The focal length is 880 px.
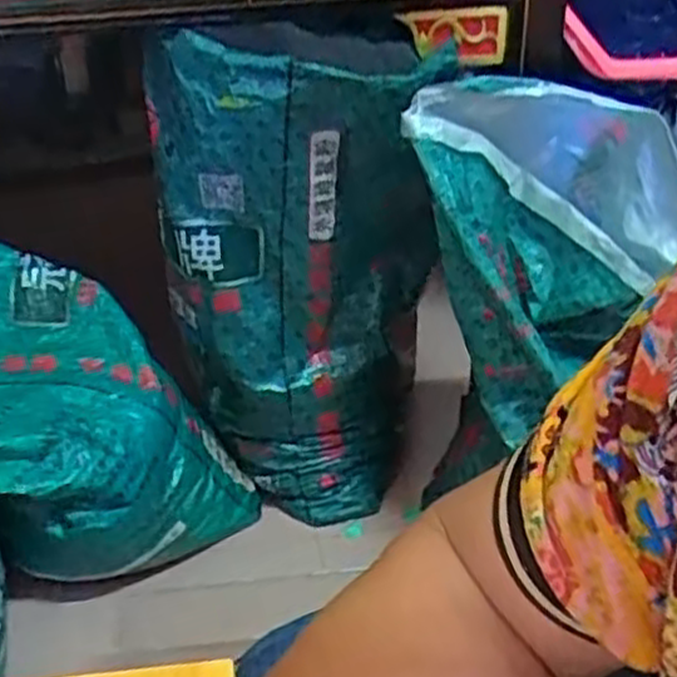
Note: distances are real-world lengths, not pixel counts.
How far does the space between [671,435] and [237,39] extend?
0.711 meters

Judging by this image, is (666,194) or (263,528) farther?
(263,528)

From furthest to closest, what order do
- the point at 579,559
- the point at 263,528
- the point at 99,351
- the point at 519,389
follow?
the point at 263,528
the point at 99,351
the point at 519,389
the point at 579,559

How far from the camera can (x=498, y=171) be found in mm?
894

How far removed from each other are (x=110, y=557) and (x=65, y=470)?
0.533ft

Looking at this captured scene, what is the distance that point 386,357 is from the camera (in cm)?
115.2

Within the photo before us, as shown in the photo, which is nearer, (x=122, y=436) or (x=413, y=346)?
(x=122, y=436)

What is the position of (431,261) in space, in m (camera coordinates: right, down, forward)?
(0.117, -0.096, 1.104)

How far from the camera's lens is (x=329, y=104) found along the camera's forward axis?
845 mm

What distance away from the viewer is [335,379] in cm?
111.4

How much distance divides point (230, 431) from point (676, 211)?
0.602 m

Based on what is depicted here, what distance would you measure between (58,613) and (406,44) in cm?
77.8

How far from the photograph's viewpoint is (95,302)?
1.061 metres

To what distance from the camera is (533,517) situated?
0.301 m

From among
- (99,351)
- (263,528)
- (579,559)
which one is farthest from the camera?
(263,528)

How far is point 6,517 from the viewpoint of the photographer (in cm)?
90.3

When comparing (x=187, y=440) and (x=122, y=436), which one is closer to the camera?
(x=122, y=436)

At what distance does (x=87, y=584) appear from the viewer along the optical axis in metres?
1.057

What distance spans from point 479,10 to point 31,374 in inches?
24.66

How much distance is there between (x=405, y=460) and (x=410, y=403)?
87 mm

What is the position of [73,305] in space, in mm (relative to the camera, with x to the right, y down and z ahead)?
(-323, -40, 1060)

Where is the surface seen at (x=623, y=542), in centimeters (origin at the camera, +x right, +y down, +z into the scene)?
(9.0, 6.4, 27.5)

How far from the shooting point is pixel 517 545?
32.1 centimetres
